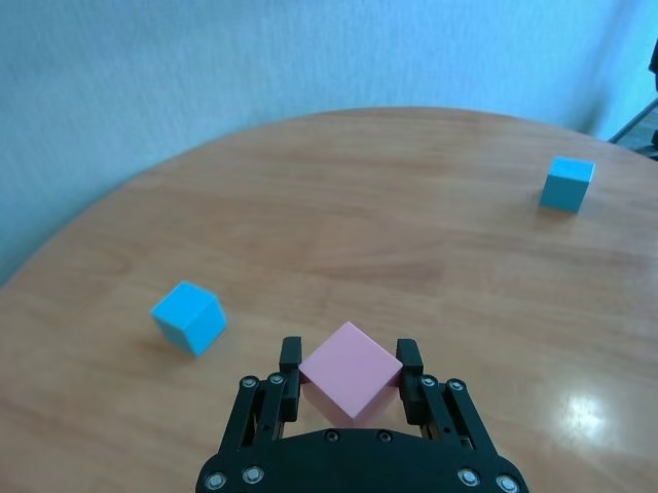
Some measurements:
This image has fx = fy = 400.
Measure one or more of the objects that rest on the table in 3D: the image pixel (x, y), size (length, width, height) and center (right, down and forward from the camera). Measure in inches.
blue cube: [190, 316]; [1.3, 1.2, 1.2]; [-3.5, 2.0, 10.2] in

